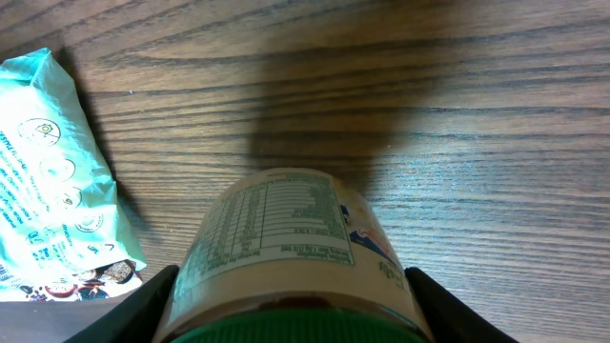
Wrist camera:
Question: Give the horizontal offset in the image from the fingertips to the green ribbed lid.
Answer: Roughly 0.005 metres left.

